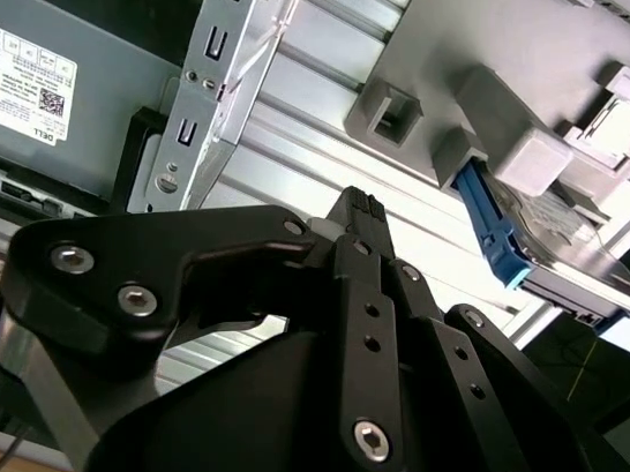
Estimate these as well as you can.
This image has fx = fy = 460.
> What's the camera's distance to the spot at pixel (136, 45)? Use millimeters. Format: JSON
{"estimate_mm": 185}
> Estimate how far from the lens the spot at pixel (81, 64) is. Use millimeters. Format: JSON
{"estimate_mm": 189}
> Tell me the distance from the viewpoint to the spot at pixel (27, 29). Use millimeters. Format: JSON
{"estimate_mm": 184}
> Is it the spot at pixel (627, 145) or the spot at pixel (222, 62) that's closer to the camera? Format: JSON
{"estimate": "spot at pixel (222, 62)"}
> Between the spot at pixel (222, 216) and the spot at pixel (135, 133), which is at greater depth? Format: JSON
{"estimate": "spot at pixel (135, 133)"}
